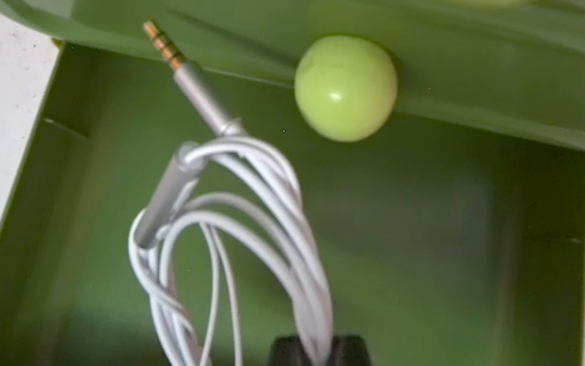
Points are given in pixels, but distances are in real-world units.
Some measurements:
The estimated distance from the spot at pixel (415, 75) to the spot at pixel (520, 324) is 132 millimetres.
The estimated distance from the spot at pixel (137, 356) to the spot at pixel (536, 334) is 157 millimetres.
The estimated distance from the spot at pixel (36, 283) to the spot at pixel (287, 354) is 155 millimetres.
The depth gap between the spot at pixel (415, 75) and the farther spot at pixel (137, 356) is 101 millimetres.
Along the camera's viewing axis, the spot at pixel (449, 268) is 221 millimetres out.
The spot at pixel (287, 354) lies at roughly 93 millimetres from the camera.
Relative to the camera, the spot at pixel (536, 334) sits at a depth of 195 millimetres.
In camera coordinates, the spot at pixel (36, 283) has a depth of 212 millimetres.
